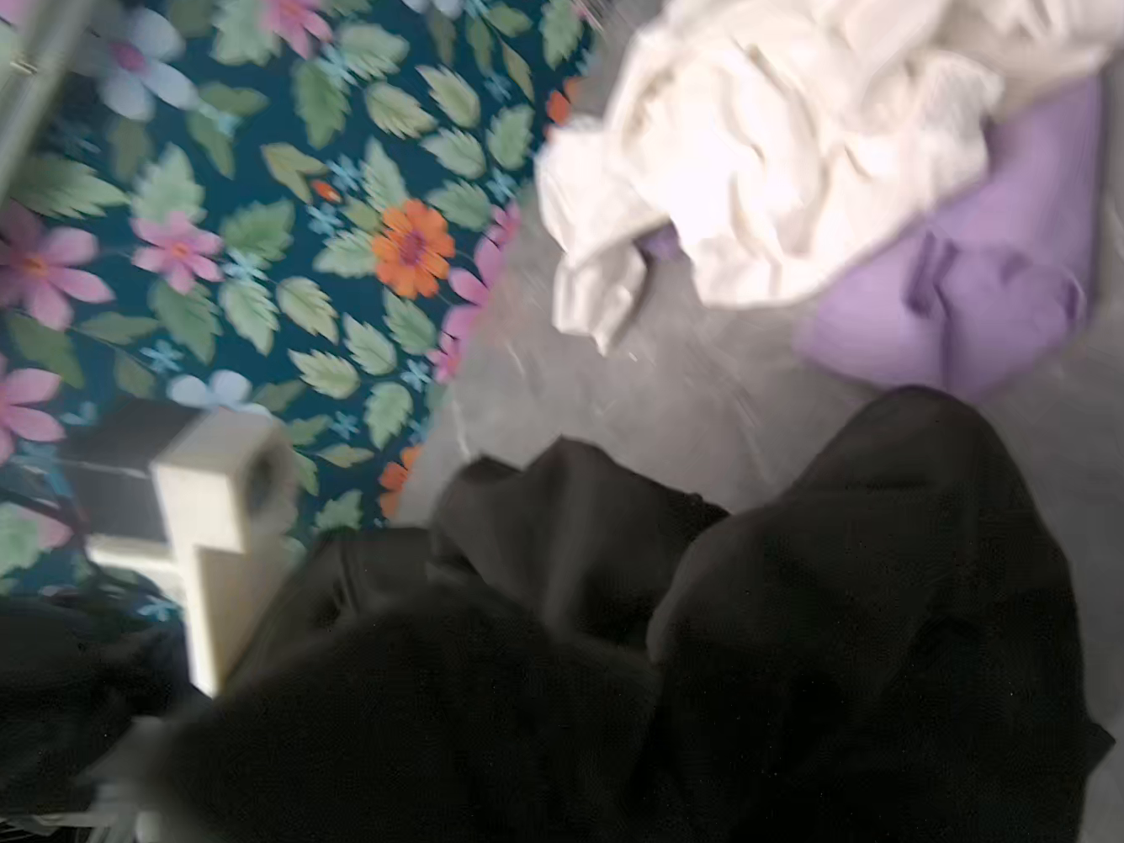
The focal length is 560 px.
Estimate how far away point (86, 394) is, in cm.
53.5
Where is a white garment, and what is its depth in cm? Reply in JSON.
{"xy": [796, 119], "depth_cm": 31.5}
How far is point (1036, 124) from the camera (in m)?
0.277
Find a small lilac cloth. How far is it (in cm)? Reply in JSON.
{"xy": [952, 309], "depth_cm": 28.1}
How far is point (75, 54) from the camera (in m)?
0.474
